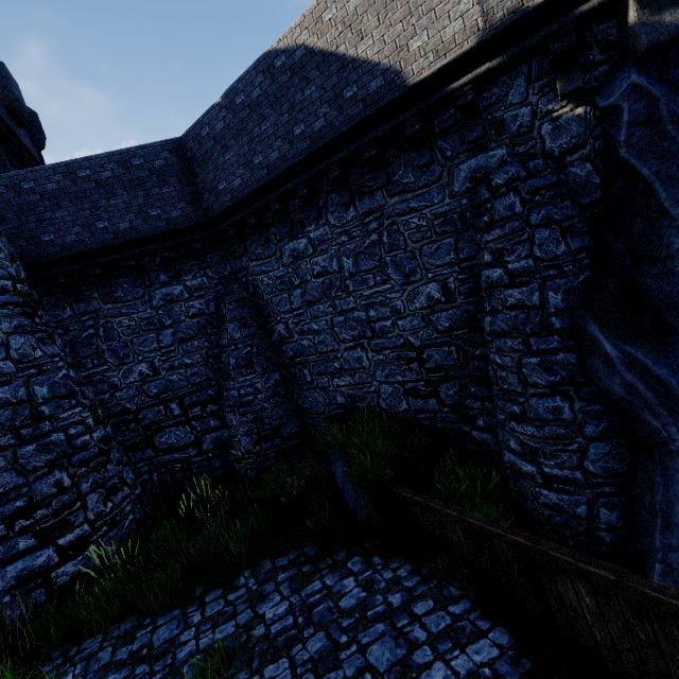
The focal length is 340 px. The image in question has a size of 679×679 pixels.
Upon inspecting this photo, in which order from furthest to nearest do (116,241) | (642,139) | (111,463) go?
(116,241), (111,463), (642,139)

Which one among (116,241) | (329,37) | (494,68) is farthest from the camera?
(116,241)

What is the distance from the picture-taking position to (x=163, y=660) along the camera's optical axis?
17.1 ft

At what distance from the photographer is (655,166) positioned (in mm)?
4684

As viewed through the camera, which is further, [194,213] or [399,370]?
[194,213]

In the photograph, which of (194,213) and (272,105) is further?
(194,213)

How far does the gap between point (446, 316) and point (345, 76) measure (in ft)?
17.8

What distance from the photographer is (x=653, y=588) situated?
9.17 feet

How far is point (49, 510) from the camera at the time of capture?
7.59 metres

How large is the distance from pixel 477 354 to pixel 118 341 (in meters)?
10.6

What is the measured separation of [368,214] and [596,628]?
7665 mm

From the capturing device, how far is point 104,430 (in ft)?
30.5

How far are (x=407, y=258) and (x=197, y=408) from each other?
8327 millimetres

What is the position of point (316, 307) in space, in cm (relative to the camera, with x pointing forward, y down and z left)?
(955, -91, 64)

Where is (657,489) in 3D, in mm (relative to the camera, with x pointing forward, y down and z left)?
(4555, 2014, -4263)

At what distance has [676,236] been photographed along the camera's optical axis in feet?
15.0

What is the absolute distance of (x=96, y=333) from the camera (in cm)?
1063

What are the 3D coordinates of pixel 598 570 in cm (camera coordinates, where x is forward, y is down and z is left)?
(315, 214, -241)

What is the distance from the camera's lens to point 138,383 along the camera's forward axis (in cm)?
1095

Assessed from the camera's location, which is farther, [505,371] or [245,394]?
[245,394]

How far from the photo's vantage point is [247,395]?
10.3m

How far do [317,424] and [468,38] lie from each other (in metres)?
9.67

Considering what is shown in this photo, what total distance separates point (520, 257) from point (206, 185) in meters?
8.80
